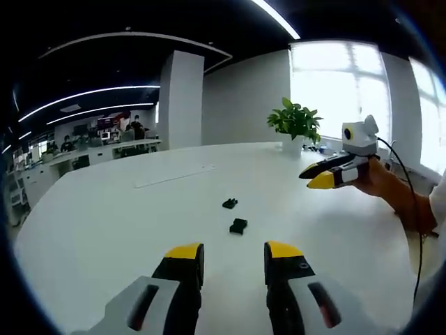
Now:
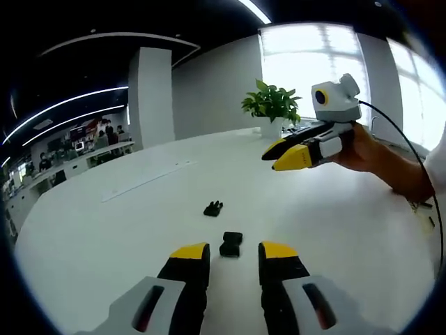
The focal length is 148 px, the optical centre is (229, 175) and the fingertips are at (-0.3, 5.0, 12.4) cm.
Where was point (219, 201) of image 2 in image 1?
[235, 198]
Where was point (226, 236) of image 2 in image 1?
[236, 221]
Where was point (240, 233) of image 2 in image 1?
[246, 220]
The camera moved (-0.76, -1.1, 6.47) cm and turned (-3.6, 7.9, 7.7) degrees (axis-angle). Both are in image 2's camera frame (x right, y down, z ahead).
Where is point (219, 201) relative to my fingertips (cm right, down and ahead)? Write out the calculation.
Same point in image 1: (235, 198)
Lens distortion: small
Corrected for the turn = (235, 198) rotated by (3.6, -7.9, -7.7) degrees = (217, 189)
Disparity in y = 189 - 201 = -12 px
Pixels from centre = 189 - 175 = 14 px
Depth = (focal length * move down - pixels from centre * move ahead) / disparity = (148 * (-1.1) - 14 * 6.47) / (-12) = (-162.8 - 90.58) / (-12) = -253.38 / (-12) = 21.1 cm
Right of the camera = (x - centre x) * depth / focal length = (219 - 229) * 21.1 / 148 = -1.4 cm
Down from the camera = (y - centre y) * depth / focal length = (201 - 175) * 21.1 / 148 = 3.7 cm
From the fingertips = (right, down, depth) - fingertips = (-1.4, 3.7, 21.1) - (-0.3, 5.0, 12.4) = (-1.1, -1.3, 8.7) cm
If I closed now, would that point be between the fingertips? no
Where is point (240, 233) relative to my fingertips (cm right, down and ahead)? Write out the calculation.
Same point in image 1: (246, 220)
Lens distortion: small
Corrected for the turn = (246, 220) rotated by (3.6, -7.9, -7.7) degrees = (231, 208)
Disparity in y = 208 - 233 = -25 px
Pixels from centre = 208 - 175 = 33 px
Depth = (focal length * move down - pixels from centre * move ahead) / disparity = (148 * (-1.1) - 33 * 6.47) / (-25) = (-162.8 - 213.51) / (-25) = -376.31 / (-25) = 15.1 cm
Right of the camera: about 1.3 cm
Down from the camera: about 6.3 cm
From the fingertips = (right, down, depth) - fingertips = (1.3, 6.3, 15.1) - (-0.3, 5.0, 12.4) = (1.6, 1.3, 2.7) cm
If I closed now, would that point be between the fingertips? no
